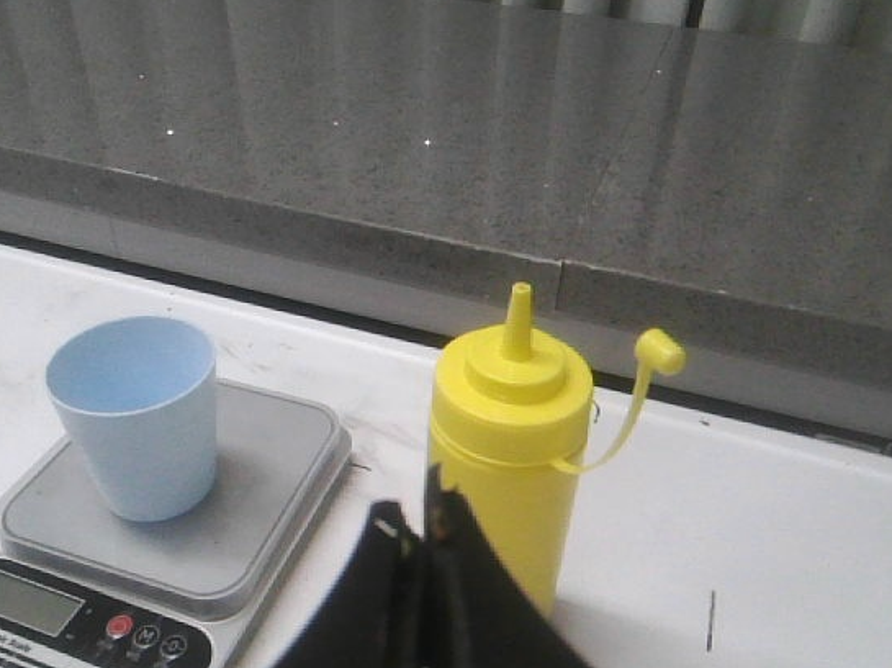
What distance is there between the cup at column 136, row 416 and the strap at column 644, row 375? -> 21.3 centimetres.
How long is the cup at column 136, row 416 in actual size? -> 9.9 centimetres.
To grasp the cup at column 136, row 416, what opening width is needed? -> 6.5 centimetres.
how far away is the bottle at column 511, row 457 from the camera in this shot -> 29.8 centimetres.
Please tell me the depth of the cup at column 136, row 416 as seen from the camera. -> 34.3 centimetres.
